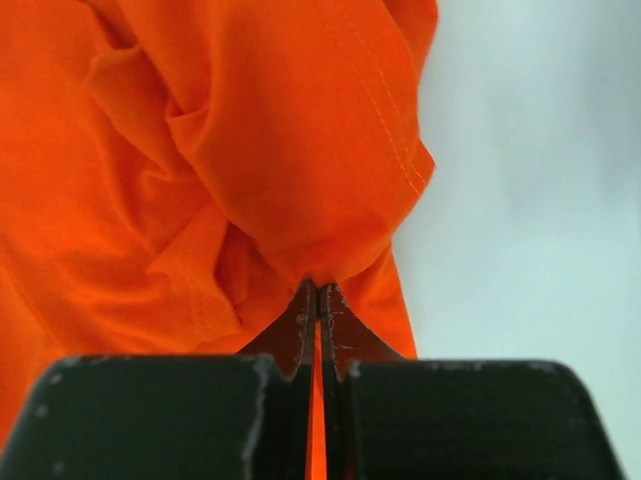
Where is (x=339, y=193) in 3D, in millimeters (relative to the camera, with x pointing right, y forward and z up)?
(5, 136, 17)

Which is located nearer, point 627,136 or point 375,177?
point 375,177

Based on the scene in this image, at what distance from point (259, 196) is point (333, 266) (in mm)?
37

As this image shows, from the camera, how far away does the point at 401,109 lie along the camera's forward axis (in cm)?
12.9

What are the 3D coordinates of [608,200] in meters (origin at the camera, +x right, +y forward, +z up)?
(0.120, 0.163, 0.018)

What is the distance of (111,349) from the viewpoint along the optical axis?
6.89 inches

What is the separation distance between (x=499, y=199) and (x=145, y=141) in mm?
144

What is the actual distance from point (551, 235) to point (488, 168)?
0.135 ft

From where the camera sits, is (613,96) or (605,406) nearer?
(613,96)

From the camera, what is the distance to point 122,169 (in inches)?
6.18

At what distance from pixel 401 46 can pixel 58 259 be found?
0.537 ft

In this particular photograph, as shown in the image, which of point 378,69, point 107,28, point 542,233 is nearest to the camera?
point 378,69

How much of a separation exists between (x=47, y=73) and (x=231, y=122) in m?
0.08

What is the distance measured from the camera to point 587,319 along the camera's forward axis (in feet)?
0.58

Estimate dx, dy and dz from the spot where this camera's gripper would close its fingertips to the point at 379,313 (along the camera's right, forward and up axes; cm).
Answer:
(2.5, 1.8, -1.2)

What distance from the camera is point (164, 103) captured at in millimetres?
145

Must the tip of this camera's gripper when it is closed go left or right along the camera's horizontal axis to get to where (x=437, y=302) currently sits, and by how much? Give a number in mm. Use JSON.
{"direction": "right", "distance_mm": 53}

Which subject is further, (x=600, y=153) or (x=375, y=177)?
(x=600, y=153)

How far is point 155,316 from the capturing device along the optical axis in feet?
0.55

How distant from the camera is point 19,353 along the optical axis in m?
0.18

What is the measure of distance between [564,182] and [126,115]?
0.574 feet

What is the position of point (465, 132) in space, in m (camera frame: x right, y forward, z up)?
(0.058, 0.160, 0.045)

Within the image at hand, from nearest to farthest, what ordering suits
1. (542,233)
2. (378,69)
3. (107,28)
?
(378,69)
(107,28)
(542,233)

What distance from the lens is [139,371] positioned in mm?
34

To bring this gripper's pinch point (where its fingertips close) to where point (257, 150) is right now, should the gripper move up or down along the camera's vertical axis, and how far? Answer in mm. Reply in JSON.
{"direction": "up", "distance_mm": 50}

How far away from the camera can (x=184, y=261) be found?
0.512 ft

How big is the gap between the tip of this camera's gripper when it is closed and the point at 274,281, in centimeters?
2.5
